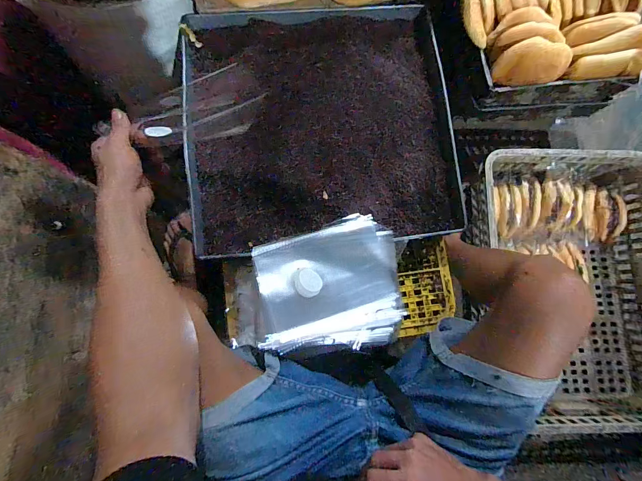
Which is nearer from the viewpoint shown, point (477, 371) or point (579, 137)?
point (477, 371)

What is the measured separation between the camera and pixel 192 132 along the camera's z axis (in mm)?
537

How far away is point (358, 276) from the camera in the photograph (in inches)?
20.09

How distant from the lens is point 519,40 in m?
0.617

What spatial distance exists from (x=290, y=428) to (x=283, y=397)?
38mm

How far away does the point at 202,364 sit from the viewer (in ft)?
1.247

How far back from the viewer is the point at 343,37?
574 millimetres

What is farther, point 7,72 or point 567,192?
point 567,192

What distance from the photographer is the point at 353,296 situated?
506 mm

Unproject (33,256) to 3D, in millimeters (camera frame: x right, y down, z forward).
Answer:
(-364, 20, 413)

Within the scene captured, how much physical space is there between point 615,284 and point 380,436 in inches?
29.28

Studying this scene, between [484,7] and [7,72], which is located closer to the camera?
[7,72]

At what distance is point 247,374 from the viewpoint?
1.401 feet

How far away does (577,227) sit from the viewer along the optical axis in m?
0.762

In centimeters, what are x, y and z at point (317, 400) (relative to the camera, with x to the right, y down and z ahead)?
(-0.5, 22.8, 45.4)

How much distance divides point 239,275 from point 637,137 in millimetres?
1135

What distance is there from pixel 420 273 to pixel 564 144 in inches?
27.54

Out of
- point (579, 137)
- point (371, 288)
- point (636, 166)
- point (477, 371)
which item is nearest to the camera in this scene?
point (477, 371)

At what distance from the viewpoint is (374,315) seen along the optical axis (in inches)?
19.67

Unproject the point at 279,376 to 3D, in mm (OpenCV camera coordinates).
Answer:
(-59, 193, 453)

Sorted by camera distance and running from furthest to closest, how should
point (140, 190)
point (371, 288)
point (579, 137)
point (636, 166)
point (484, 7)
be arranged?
1. point (579, 137)
2. point (636, 166)
3. point (484, 7)
4. point (371, 288)
5. point (140, 190)

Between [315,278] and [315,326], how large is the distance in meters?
0.072

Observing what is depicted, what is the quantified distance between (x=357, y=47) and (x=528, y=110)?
442 mm
